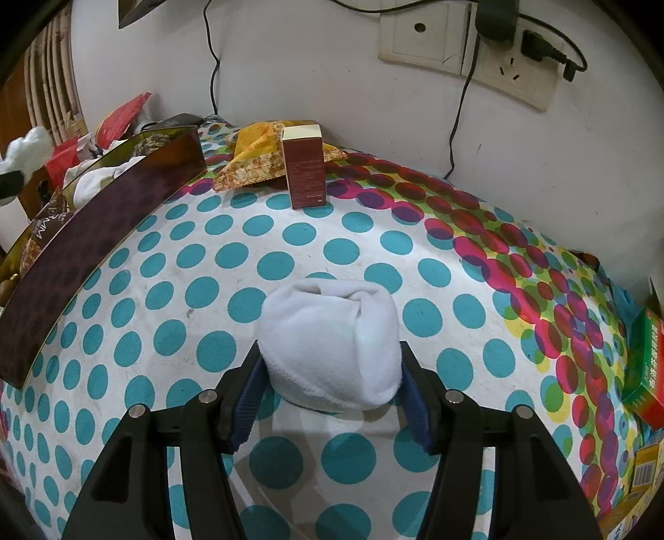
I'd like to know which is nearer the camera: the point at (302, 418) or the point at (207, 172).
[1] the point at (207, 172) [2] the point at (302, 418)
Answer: 2
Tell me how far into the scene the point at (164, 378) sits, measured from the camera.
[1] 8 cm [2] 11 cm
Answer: 2
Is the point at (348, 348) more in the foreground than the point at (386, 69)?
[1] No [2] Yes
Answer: 2
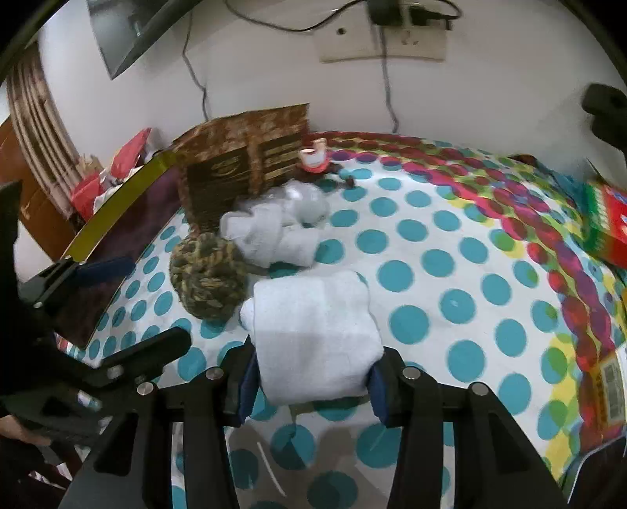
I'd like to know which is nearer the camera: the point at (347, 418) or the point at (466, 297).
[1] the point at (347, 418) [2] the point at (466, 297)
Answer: 1
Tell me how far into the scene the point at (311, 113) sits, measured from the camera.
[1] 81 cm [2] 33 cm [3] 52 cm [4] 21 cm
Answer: 2
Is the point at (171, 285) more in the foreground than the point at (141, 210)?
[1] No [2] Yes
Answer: 2
